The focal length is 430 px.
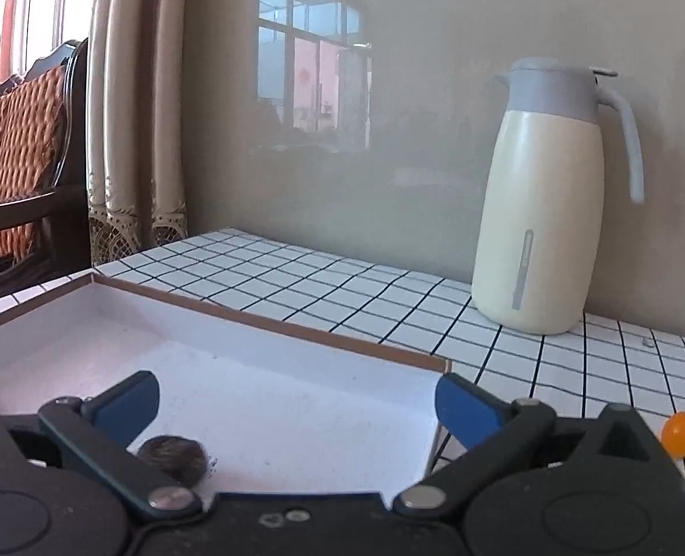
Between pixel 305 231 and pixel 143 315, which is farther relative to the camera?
pixel 305 231

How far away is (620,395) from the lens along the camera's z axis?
305 millimetres

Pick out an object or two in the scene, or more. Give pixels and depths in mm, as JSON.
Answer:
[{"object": "cream thermos jug", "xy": [545, 206], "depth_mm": 369}, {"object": "shallow cardboard box", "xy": [275, 324], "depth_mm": 308}]

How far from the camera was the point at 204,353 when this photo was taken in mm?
334

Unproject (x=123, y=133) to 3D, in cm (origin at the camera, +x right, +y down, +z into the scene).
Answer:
(-36.5, -24.7, 62.6)

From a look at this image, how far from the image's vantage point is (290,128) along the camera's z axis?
62.4 centimetres

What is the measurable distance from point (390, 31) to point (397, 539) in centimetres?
59.0

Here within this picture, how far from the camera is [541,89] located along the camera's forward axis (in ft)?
1.147

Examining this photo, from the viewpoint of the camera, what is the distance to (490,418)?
10.1cm

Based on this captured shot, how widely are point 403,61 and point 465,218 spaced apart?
0.733ft

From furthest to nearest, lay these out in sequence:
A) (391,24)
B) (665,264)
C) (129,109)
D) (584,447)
(129,109), (391,24), (665,264), (584,447)

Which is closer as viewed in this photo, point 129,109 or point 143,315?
point 143,315

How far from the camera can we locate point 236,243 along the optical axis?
0.632 meters

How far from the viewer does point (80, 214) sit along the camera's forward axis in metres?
0.729

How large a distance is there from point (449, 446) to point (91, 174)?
0.719m

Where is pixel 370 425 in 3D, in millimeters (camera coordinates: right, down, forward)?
(19, 96, 269)

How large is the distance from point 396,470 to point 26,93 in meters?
1.176

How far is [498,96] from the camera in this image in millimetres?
468
